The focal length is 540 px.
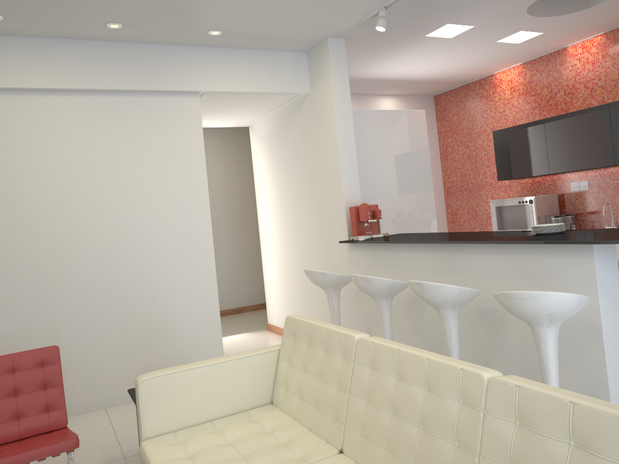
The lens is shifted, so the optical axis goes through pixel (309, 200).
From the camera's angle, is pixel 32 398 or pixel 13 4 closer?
pixel 32 398

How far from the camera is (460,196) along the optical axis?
26.8ft

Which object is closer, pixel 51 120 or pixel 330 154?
pixel 51 120

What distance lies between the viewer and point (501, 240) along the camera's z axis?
3.32m

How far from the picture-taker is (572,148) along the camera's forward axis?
6023mm

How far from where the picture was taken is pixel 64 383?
4.47m

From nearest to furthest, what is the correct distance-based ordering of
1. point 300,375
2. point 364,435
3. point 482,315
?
1. point 364,435
2. point 300,375
3. point 482,315

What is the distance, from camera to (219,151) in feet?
28.9

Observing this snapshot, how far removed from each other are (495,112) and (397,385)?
6.11 meters

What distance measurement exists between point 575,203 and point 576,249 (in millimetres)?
3878

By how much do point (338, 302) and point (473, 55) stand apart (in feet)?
11.6

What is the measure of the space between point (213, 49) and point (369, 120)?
67.4 inches

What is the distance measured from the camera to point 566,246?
3018 mm

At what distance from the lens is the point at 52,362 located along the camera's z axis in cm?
340

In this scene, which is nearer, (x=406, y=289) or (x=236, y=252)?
(x=406, y=289)

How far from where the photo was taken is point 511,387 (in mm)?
1609

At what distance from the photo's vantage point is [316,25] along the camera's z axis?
4.85 meters

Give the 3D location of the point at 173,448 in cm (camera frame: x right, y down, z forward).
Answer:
(-65, 119, 256)

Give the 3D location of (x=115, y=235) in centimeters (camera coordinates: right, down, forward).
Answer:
(-171, 31, 473)

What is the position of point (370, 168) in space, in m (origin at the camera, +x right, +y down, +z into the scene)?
(0.63, -0.33, 5.53)

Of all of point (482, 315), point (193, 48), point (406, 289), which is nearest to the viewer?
point (482, 315)

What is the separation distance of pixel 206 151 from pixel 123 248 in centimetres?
413

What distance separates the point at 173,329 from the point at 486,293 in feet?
9.24
